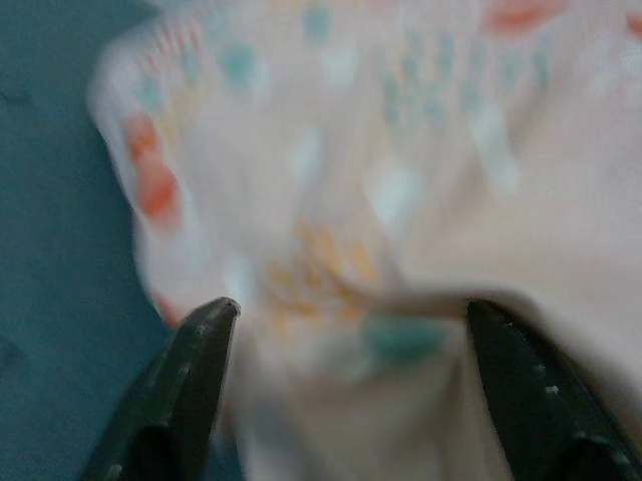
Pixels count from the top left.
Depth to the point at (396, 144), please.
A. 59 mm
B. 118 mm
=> B
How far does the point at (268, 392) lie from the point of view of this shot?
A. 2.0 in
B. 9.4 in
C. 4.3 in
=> C
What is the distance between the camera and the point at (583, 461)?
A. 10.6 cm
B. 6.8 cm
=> B
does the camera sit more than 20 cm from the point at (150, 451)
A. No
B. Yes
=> A
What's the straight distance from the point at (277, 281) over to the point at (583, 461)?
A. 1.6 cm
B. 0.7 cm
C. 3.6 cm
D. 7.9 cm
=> D
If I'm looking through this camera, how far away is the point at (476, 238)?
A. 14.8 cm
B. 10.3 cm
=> B
